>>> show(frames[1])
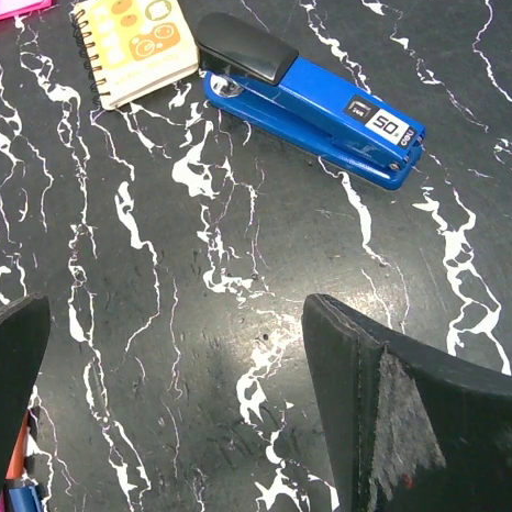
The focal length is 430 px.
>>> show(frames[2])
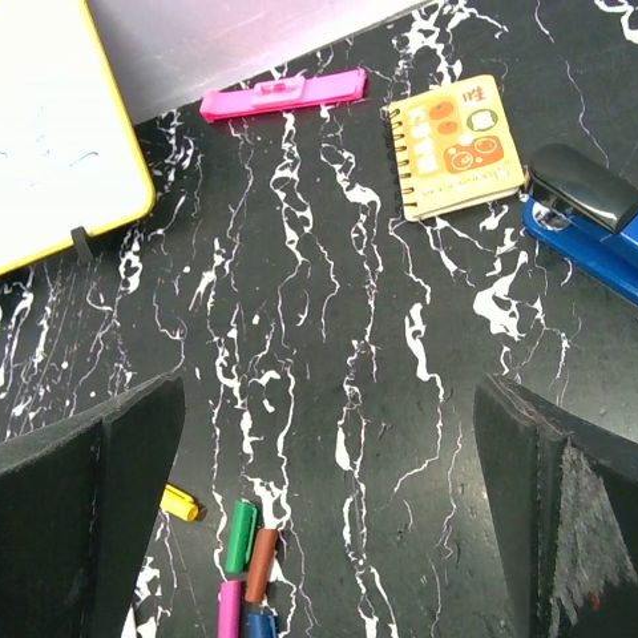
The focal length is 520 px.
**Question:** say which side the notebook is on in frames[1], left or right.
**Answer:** left

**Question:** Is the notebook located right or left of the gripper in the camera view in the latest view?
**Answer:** right

